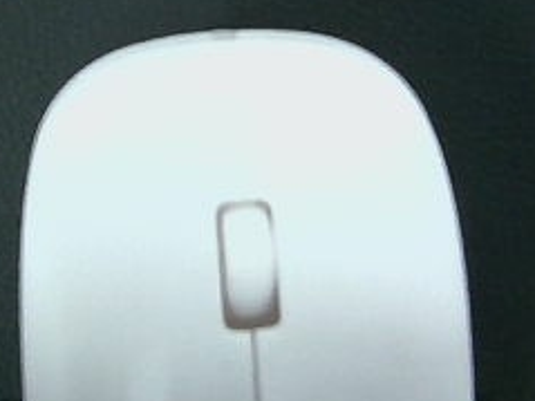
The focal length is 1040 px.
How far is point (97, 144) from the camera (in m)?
0.135
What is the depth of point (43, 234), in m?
0.134
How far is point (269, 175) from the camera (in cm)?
13.6
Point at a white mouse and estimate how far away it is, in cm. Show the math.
Pixel: (245, 332)
Opposite edges: (21, 322), (468, 322)
Size in pixels = 468 − 21 = 447 px
True size ≈ 5.9 cm
Distance = focal length × true size ÷ size in pixels = 1040 × 5.9 ÷ 447 = 13.7 cm
